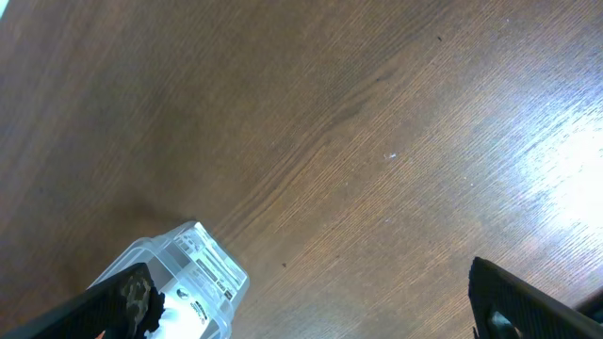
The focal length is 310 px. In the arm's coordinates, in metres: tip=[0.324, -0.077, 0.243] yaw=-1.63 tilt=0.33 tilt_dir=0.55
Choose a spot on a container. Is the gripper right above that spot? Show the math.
Container: at (200, 277)
Spot straight below the gripper: (343, 163)
Gap right in the picture ≈ -0.141 m
Gap up in the picture ≈ -0.113 m
Picture right, in the arm's axes = (cos(yaw), sin(yaw)) = (cos(-1.63), sin(-1.63)) = (-0.059, -0.998)
Picture up, in the arm's axes = (-sin(yaw), cos(yaw)) = (0.998, -0.059)
Move = gap right * picture right + gap up * picture up = -0.141 * (-0.059, -0.998) + (-0.113) * (0.998, -0.059) = (-0.104, 0.147) m
Target = tip + move = (0.324, -0.077) + (-0.104, 0.147) = (0.220, 0.070) m
Distance to move = sqrt((-0.104)^2 + 0.147^2) = 0.180 m
Lined up (within 0.02 m)? 0.180 >= 0.02, so no
